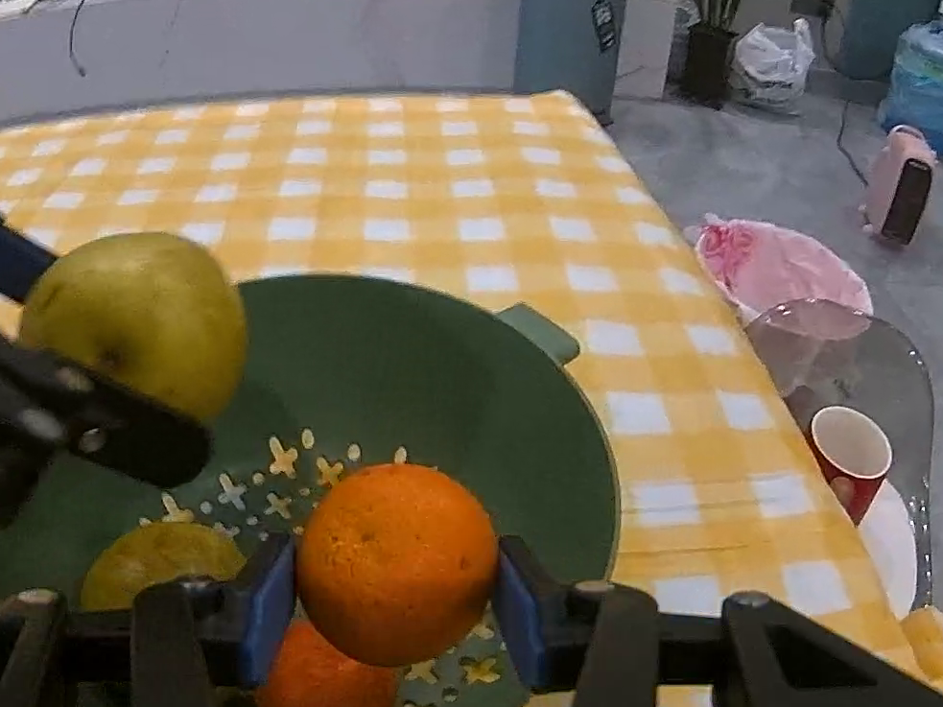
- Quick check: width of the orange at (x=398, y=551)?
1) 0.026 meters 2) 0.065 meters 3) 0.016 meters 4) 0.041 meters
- 4
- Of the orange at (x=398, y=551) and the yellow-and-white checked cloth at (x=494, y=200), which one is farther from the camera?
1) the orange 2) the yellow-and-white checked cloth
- 2
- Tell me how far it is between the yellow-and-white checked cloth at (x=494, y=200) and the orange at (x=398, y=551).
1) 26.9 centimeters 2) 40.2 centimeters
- 2
